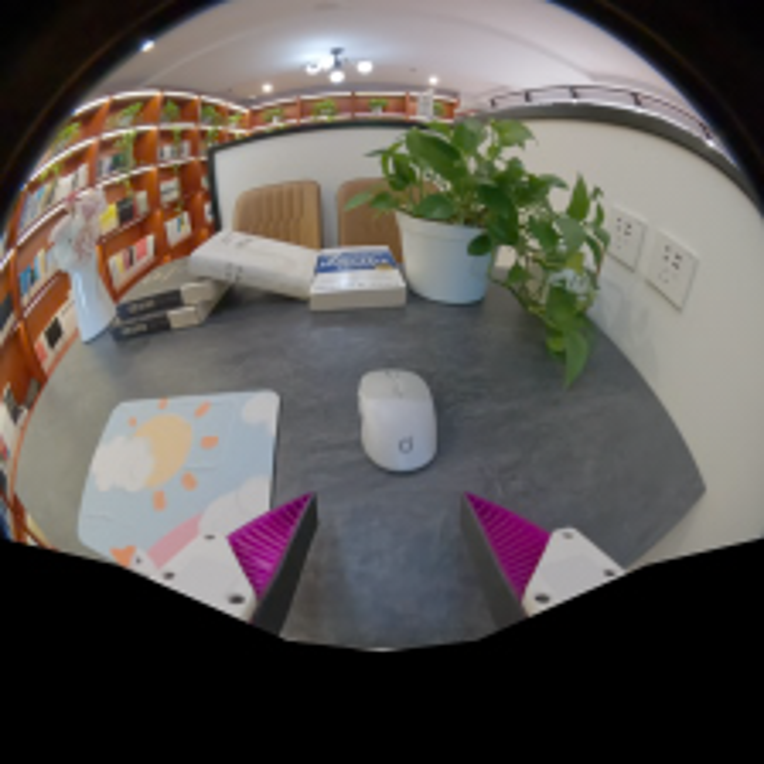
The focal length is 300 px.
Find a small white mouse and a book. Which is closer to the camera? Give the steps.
Small white mouse: pixel (400, 431), depth ≈ 22.6 cm
Book: pixel (346, 277), depth ≈ 43.9 cm
Compare the depths: 22.6 < 43.9
Closer to the camera: small white mouse
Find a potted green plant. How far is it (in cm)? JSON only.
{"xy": [458, 196], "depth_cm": 28.9}
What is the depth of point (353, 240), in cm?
94.8
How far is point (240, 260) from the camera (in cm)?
39.3
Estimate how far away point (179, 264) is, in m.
0.47
